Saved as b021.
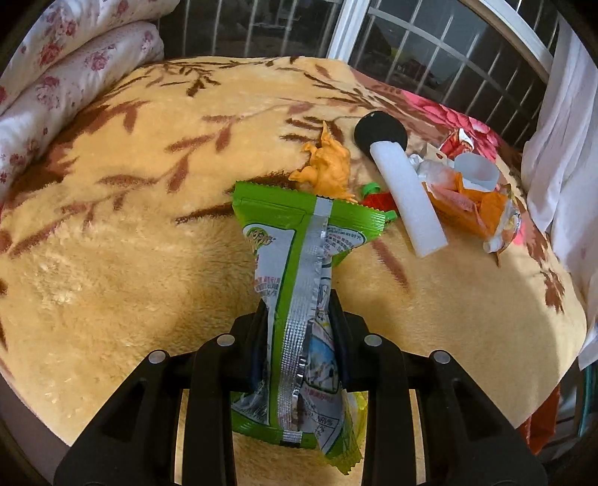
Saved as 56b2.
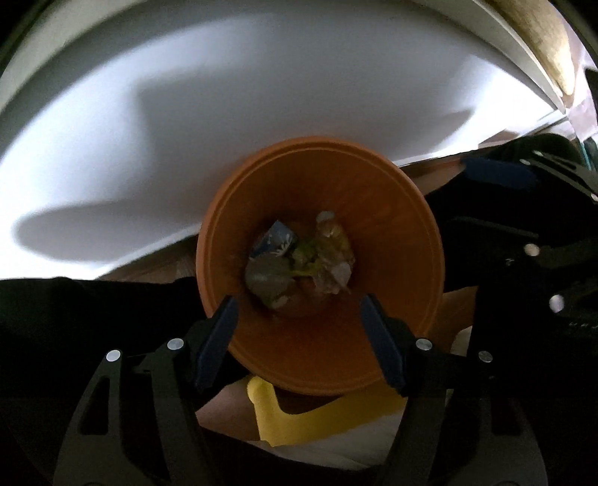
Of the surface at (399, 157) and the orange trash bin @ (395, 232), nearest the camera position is the orange trash bin @ (395, 232).
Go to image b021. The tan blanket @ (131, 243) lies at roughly 11.4 cm from the camera.
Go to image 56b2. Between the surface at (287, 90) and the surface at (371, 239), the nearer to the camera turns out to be the surface at (287, 90).
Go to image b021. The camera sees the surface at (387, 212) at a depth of 18.2 cm.
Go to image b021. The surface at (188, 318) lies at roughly 9.9 cm from the camera.
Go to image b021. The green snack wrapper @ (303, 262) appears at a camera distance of 8.7 cm.
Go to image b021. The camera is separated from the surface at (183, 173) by 17.1 cm.
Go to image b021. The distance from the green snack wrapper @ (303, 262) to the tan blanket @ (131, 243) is 10.9 cm.
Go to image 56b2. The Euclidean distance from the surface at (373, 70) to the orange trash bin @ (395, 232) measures 19.9 cm.
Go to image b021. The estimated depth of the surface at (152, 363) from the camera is 6.1 cm.
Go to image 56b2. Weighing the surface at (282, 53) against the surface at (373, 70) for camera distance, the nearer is the surface at (282, 53).
